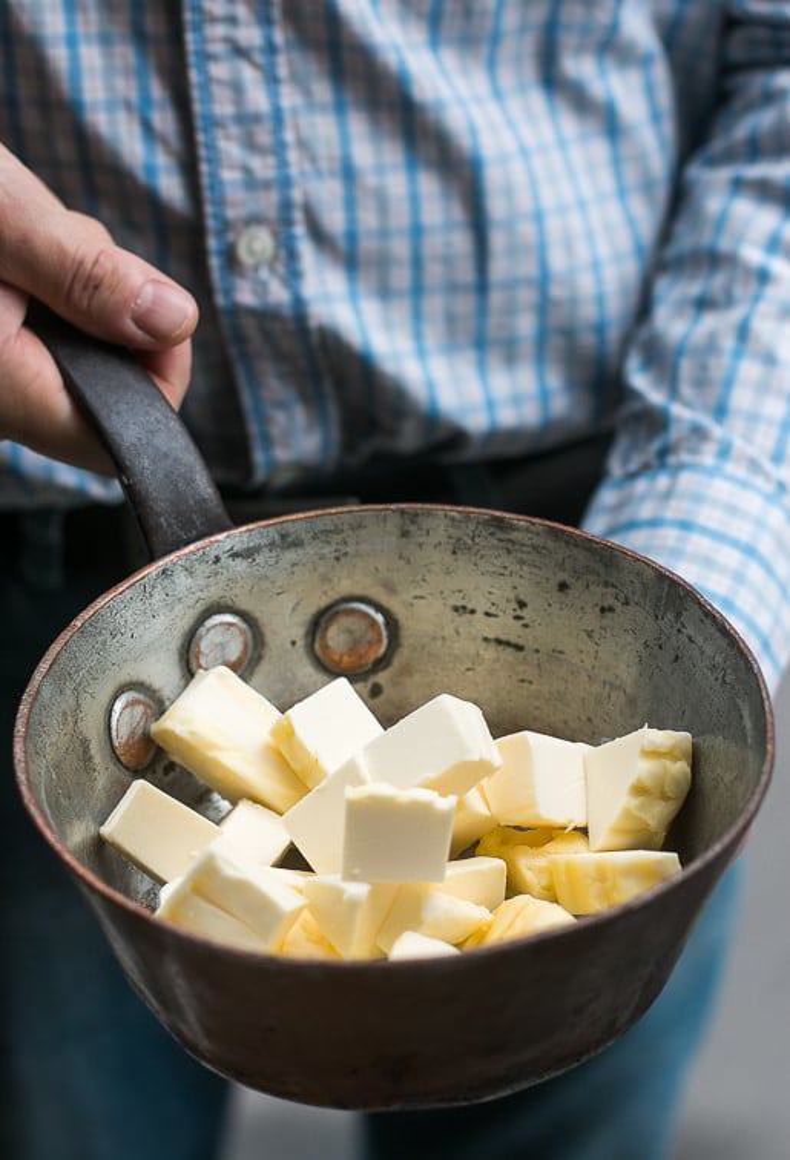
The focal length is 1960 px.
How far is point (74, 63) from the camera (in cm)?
58.4
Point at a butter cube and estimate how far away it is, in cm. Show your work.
Position in the image: (227, 740)
Endpoints: (183, 692), (290, 804)
Apparent size = sqrt((290 - 183)^2 + (804 - 692)^2) = 155 px
Physical size ≈ 3.9 cm
Depth = focal length * physical size / apparent size = 1960 * 3.9 / 155 = 49.3 cm
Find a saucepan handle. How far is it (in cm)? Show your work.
Position in the image: (137, 438)
Endpoints: (36, 303), (201, 539)
Apparent size = sqrt((201 - 36)^2 + (539 - 303)^2) = 288 px
Physical size ≈ 7.2 cm
Depth = focal length * physical size / apparent size = 1960 * 7.2 / 288 = 49.0 cm
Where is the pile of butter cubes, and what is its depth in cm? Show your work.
Position in the image: (395, 823)
Endpoints: (105, 823), (666, 827)
Apparent size = sqrt((666 - 105)^2 + (827 - 823)^2) = 561 px
Physical size ≈ 13.3 cm
Depth = focal length * physical size / apparent size = 1960 * 13.3 / 561 = 46.5 cm
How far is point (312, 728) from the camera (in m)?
0.48
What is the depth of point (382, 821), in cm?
42.8
